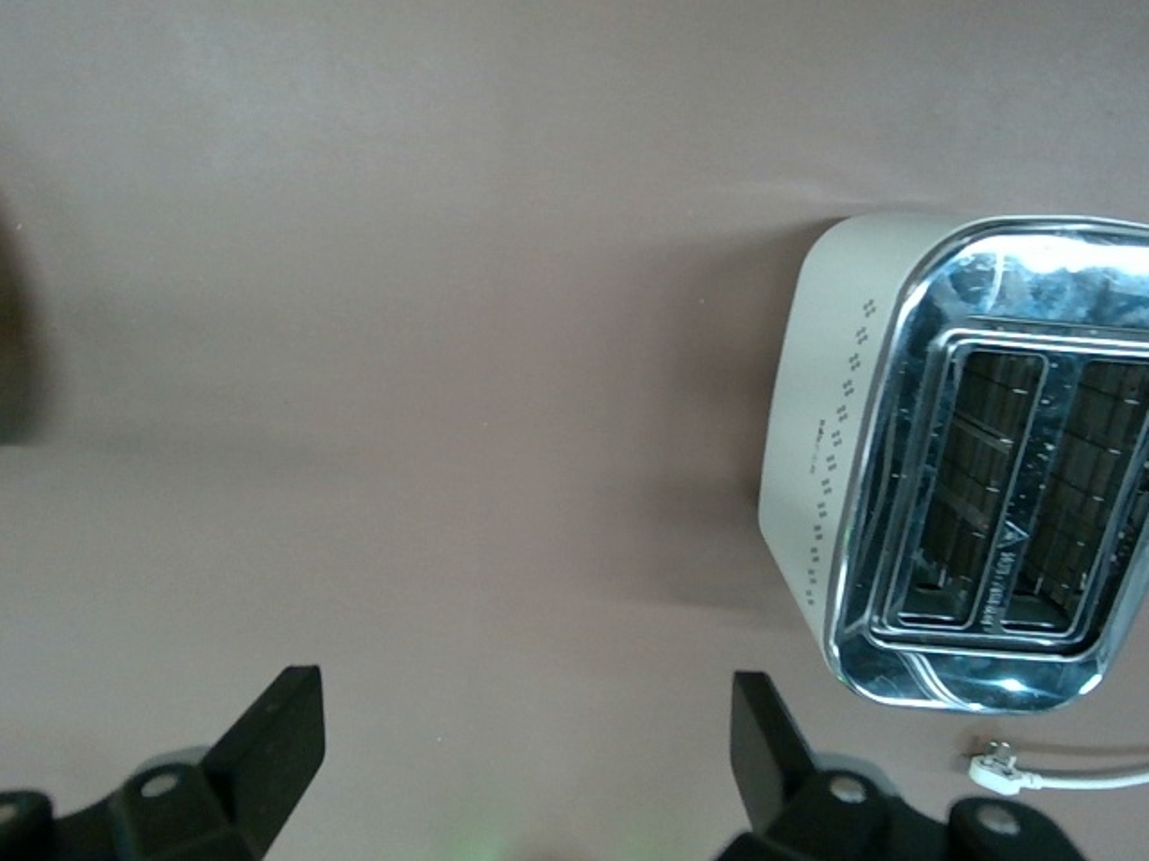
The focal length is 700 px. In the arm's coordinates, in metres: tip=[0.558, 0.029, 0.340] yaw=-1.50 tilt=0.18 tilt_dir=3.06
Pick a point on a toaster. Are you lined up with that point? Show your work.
Toaster: at (956, 501)
Spot straight below the gripper: (571, 378)
Gap right in the image ≈ 0.203 m
Gap up in the image ≈ -0.035 m
Image right, in the arm's axes = (cos(yaw), sin(yaw)) = (cos(-1.50), sin(-1.50)) = (0.071, -0.997)
Image up, in the arm's axes = (-sin(yaw), cos(yaw)) = (0.997, 0.071)
Move = gap right × image right + gap up × image up = 0.203 × (0.071, -0.997) + (-0.035) × (0.997, 0.071) = (-0.020, -0.205) m
New position = tip + move = (0.558, 0.029) + (-0.020, -0.205) = (0.538, -0.176) m
Length of the move = √((-0.020)² + (-0.205)²) = 0.206 m
Lined up (within 0.02 m)? 0.206 ≥ 0.02, so no
